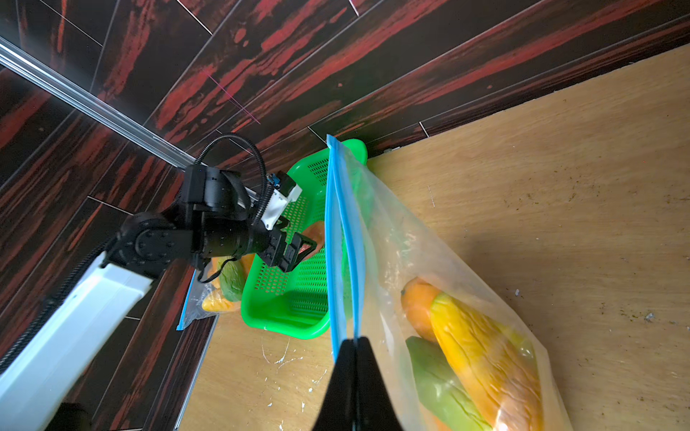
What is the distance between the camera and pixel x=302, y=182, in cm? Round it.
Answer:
About 64 cm
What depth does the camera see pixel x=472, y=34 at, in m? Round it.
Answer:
About 0.35 m
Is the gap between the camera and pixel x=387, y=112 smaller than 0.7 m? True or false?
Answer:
True
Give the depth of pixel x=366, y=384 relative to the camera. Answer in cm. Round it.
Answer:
About 7 cm
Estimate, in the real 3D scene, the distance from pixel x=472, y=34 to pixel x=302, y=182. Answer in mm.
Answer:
About 454 mm
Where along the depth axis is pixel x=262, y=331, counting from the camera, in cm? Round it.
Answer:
About 57 cm
